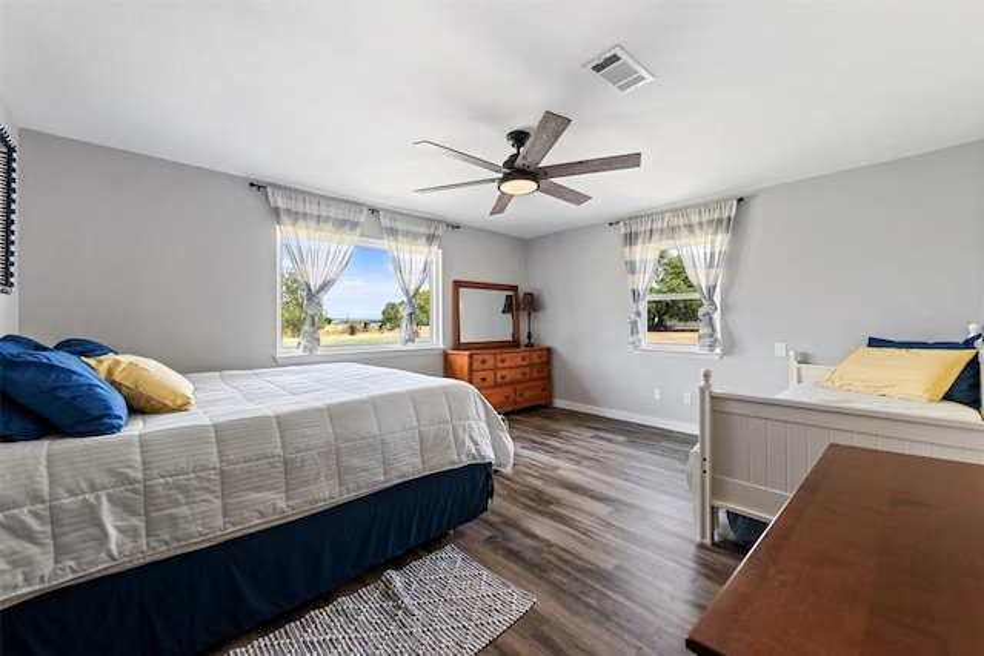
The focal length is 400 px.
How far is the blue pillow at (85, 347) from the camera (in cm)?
230.2
